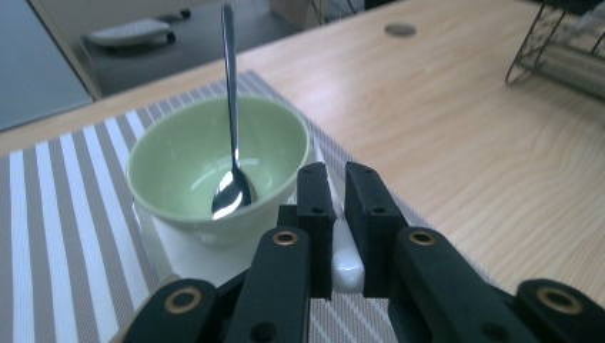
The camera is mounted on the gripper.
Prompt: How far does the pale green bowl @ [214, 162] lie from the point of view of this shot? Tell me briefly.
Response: That's 26.3 cm.

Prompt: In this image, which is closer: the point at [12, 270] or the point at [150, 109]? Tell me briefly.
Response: the point at [12, 270]

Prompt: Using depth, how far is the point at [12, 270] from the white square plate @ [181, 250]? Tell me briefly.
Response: That's roughly 12.5 cm.

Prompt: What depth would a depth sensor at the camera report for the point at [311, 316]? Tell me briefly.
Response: Maybe 19.7 cm.

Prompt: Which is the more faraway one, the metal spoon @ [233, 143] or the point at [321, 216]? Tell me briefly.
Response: The metal spoon @ [233, 143] is the farther one.

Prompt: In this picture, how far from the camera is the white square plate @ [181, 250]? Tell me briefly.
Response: About 22.9 cm from the camera.

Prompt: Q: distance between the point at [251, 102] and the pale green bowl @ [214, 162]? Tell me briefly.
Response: The distance is about 6.0 cm.

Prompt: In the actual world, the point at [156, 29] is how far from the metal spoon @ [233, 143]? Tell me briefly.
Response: I get 181.1 cm.

